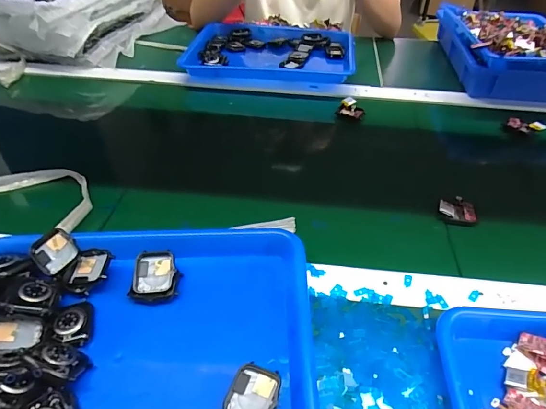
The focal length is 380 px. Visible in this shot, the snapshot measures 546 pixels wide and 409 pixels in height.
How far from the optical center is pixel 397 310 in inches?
14.39

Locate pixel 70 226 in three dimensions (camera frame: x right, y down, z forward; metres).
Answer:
(-0.226, 0.024, 0.436)

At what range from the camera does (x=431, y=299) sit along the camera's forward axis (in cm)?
37.2

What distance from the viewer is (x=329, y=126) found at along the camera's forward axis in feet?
3.15

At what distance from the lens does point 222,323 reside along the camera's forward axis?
0.36 metres

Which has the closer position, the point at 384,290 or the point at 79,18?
the point at 384,290

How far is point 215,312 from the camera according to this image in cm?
37.4

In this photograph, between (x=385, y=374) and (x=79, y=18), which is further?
(x=79, y=18)

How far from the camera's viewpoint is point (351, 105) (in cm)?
63.8

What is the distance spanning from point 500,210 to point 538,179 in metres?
0.19

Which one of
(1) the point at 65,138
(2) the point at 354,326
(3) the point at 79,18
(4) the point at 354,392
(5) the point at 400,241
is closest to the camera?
(4) the point at 354,392

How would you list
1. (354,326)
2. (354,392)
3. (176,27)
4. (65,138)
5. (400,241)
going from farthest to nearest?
(65,138) > (400,241) > (176,27) > (354,326) > (354,392)

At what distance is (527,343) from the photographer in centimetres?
32.2

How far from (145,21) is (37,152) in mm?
557

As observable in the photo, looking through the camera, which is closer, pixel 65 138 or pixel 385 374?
pixel 385 374

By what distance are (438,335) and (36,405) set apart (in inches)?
12.80

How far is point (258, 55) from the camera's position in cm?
77.6

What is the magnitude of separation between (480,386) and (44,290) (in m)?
0.40

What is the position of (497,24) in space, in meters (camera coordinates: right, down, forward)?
(0.397, -0.318, 0.640)

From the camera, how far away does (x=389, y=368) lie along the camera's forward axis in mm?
324

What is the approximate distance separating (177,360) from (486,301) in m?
0.31

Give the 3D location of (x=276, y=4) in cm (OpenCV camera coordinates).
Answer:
(1.1, -51.3, 96.5)

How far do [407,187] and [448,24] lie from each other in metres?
0.41
